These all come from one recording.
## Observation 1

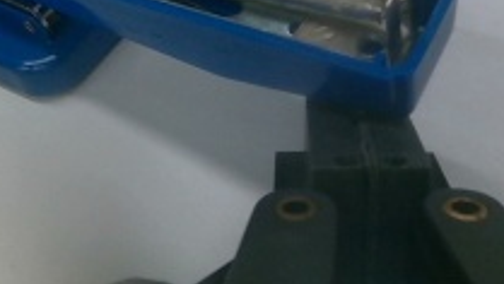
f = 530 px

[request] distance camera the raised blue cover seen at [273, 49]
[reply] 7.8 centimeters
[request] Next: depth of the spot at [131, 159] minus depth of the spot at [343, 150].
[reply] 4.7 centimeters
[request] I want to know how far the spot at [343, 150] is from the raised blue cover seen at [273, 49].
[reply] 1.9 centimeters
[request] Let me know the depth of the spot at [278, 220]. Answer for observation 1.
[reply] 6.9 centimeters
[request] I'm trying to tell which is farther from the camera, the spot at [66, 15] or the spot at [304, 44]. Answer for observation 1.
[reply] the spot at [66, 15]
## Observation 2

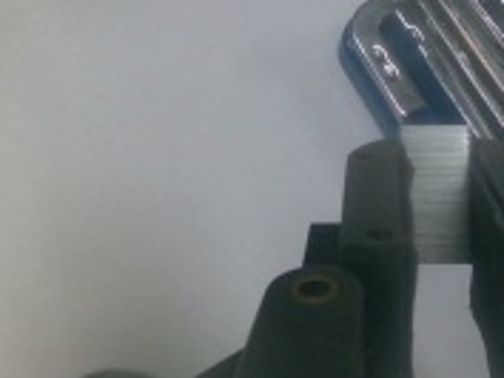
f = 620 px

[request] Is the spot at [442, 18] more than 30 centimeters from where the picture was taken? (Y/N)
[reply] N
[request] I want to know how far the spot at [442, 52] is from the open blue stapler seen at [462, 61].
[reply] 0.7 centimeters
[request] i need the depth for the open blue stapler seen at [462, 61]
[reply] 17.0 centimeters
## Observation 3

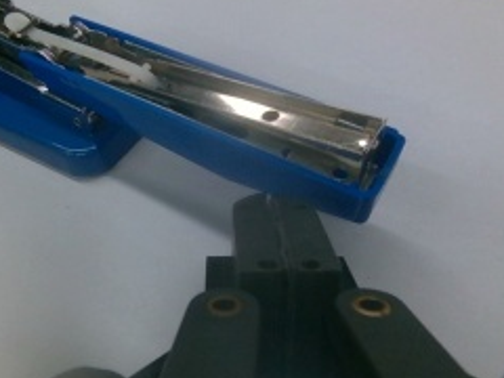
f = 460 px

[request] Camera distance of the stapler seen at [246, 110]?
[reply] 11.7 centimeters
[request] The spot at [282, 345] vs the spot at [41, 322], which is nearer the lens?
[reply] the spot at [282, 345]
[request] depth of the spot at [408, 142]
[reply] 16.2 centimeters
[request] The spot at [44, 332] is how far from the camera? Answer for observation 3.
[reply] 11.6 centimeters
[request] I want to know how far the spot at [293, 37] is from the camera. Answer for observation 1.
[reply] 7.8 centimeters
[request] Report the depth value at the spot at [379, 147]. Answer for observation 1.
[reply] 7.8 centimeters
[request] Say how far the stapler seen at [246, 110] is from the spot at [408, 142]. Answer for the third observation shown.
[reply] 7.1 centimeters
